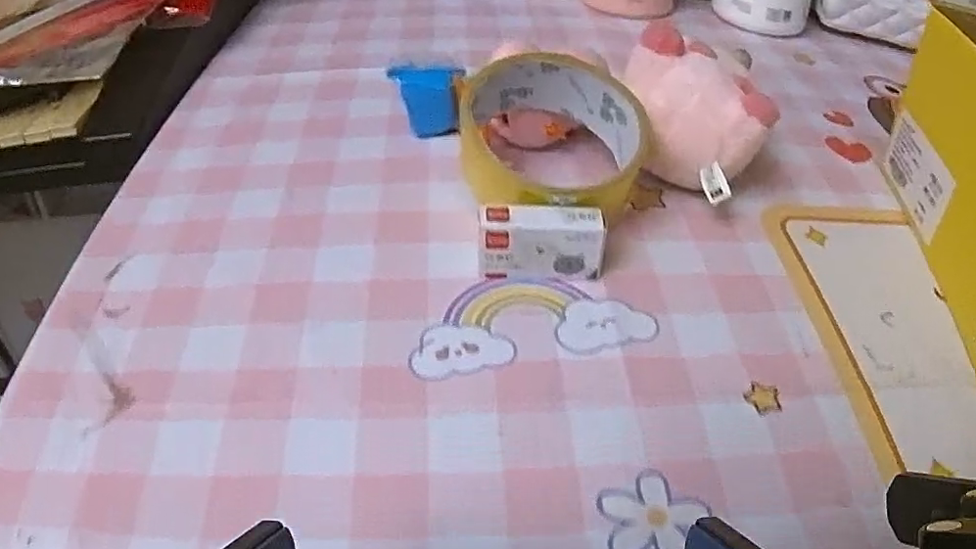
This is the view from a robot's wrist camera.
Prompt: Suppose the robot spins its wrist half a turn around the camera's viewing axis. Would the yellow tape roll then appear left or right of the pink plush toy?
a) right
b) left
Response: a

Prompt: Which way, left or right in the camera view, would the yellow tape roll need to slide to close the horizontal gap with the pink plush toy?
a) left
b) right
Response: b

